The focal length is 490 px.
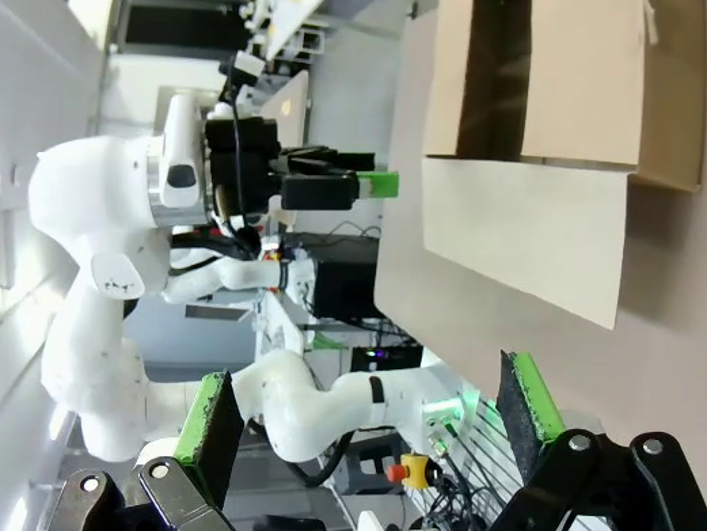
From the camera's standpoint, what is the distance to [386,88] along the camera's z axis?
3174 millimetres

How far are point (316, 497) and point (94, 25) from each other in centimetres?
551.0

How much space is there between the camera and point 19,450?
3107mm

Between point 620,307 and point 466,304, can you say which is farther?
point 466,304

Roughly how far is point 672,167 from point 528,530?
0.357m

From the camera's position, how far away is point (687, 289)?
36.8 centimetres

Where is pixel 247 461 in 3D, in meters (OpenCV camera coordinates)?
(-0.986, 1.830, 4.314)

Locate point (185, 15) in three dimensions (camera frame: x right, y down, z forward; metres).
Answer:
(-2.218, -3.305, 5.710)

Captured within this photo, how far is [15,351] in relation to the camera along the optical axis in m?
3.159

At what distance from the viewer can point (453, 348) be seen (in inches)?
29.44

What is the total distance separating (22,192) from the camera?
10.976 ft

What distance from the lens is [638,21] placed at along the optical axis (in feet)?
0.969

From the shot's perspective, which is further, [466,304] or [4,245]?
[4,245]

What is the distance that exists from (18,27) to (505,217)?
393.4cm

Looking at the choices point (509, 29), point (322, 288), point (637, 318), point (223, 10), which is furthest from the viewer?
point (223, 10)

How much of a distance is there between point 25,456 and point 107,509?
4365 mm

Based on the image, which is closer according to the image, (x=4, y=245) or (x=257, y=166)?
(x=257, y=166)

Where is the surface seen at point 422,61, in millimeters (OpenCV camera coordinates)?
(132, -386, 878)

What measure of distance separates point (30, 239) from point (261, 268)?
2.940 m

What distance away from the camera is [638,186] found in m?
0.423

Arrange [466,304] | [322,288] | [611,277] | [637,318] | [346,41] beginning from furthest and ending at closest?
[346,41]
[322,288]
[466,304]
[637,318]
[611,277]

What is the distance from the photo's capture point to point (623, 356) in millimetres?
436

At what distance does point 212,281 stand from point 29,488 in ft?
9.891
